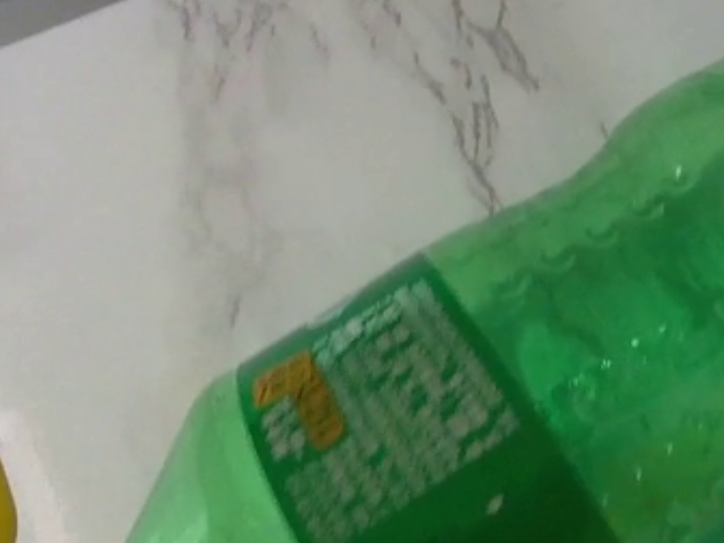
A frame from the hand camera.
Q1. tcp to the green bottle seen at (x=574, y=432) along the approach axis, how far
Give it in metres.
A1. Looks like 0.005 metres.

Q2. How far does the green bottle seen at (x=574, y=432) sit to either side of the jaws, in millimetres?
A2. 19 millimetres to the right or so.

